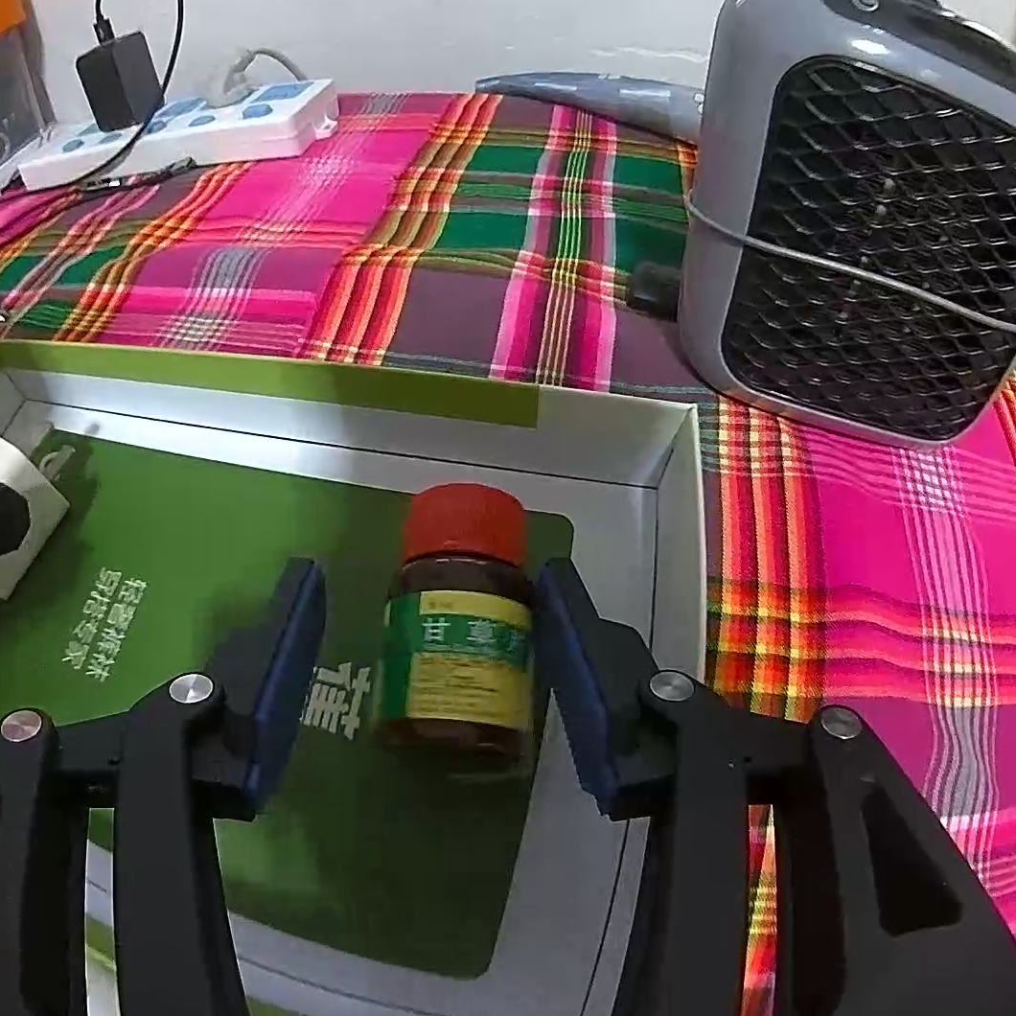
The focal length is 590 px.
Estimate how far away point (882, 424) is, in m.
0.136
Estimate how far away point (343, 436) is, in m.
0.164
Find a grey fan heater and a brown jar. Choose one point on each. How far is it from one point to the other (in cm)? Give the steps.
Grey fan heater: pixel (894, 174), depth ~ 9.2 cm
Brown jar: pixel (463, 594), depth ~ 10.9 cm
Difference across the image ~ 13.3 cm
Depth difference = 10.9 - 9.2 = 1.7 cm
Total distance = sqrt(difference across the image**2 + depth difference**2) = sqrt(13.3**2 + 1.7**2) = 13.4 cm
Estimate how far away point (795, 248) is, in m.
0.119
